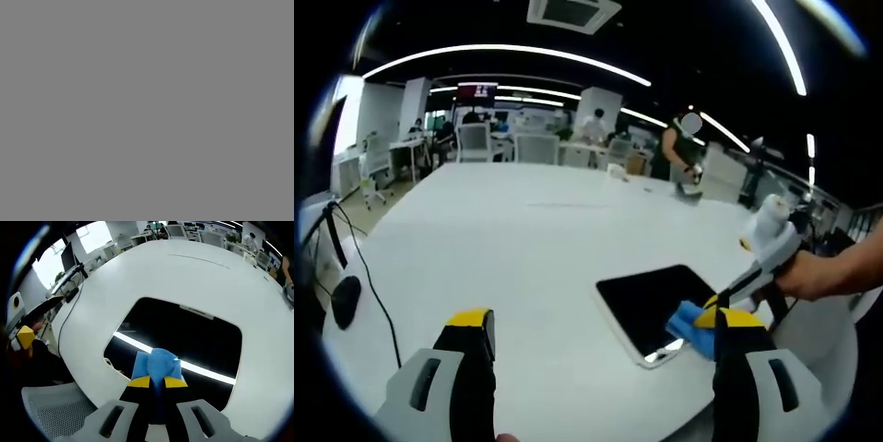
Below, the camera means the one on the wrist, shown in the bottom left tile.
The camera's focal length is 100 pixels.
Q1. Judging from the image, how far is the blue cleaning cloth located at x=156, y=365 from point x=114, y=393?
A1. Roughly 0.094 meters

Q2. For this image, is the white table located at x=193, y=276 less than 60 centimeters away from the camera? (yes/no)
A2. Yes

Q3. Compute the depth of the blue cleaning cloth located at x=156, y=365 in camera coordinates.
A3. Roughly 0.110 meters

